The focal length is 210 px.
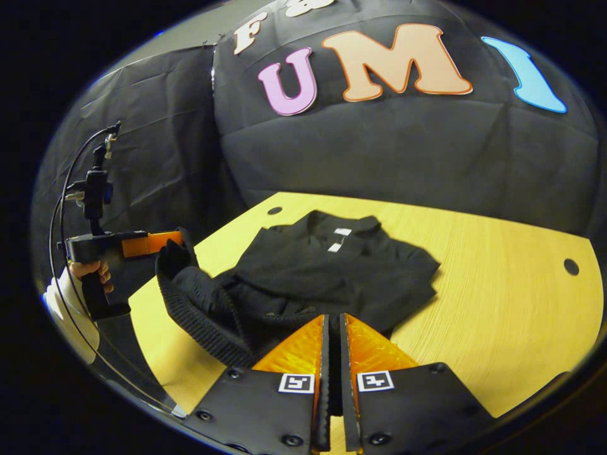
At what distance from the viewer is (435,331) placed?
187mm

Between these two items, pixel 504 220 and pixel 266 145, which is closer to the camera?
pixel 504 220

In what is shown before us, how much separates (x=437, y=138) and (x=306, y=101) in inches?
16.48

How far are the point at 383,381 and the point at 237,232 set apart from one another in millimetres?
579

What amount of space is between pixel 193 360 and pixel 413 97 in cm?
77.4

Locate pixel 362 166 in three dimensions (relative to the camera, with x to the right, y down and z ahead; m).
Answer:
(0.175, -0.216, 0.596)

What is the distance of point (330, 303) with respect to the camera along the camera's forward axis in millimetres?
261

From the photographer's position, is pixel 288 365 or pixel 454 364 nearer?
pixel 288 365

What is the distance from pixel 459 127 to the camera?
13.50 inches

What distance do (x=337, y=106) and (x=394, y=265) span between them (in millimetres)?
538

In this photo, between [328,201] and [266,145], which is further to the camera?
[266,145]

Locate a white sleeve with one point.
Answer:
(64, 309)

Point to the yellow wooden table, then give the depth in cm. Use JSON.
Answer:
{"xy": [497, 303], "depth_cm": 18.1}

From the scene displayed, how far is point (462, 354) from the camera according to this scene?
0.142 metres

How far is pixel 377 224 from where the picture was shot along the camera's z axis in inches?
15.96

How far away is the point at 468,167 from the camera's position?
1.255 feet

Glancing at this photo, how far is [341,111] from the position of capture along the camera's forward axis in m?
0.530

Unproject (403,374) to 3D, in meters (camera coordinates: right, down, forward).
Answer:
(0.036, 0.062, 0.052)

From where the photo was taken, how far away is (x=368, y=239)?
1.230ft
